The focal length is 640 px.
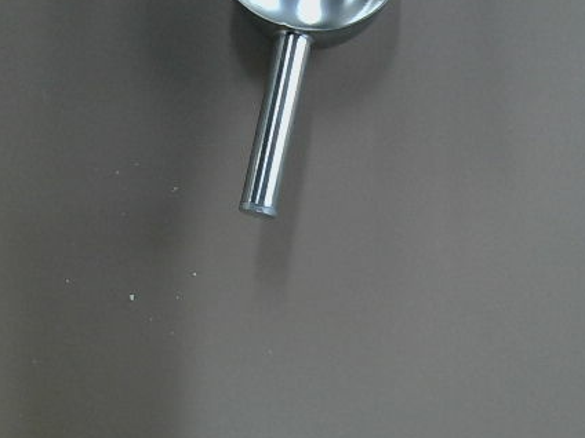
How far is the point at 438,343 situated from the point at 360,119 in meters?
0.138

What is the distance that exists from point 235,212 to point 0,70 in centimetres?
15.2

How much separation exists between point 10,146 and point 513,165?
0.941ft

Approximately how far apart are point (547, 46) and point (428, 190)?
111mm

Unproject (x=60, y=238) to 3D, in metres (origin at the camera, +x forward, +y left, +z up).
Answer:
(0.372, 0.130, -0.012)

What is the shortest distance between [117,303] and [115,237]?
0.123 feet

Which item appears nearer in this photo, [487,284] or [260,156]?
[260,156]

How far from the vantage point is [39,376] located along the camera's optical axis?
369 millimetres

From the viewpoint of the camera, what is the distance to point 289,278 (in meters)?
0.367

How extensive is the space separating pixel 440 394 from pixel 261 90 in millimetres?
204

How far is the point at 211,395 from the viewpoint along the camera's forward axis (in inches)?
14.37

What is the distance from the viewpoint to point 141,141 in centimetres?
37.3

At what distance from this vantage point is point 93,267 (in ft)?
1.215

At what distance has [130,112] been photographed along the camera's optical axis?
37.4 centimetres

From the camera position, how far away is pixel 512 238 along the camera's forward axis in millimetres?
364

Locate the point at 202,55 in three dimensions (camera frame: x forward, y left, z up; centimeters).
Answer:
(37.4, 5.1, 9.3)

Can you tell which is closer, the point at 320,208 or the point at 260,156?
the point at 260,156

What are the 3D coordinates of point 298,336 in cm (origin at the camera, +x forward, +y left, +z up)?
(36.5, -0.4, -6.8)

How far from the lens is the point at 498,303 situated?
362 mm

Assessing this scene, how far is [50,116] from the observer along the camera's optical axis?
37.5cm
